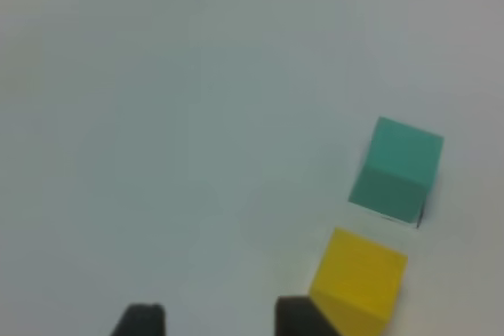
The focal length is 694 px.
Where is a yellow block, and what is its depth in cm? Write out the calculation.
Location: (359, 285)
Opposite edges: (316, 273), (394, 306)
Apparent size = √((394 - 316)² + (306 - 273)²) = 85 px
Actual size ≈ 4.1 cm
Distance from the camera = focal length × actual size / apparent size = 694 × 4.1 / 85 = 33.5 cm
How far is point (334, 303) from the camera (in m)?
0.360
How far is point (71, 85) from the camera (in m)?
0.478
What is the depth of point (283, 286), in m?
0.396
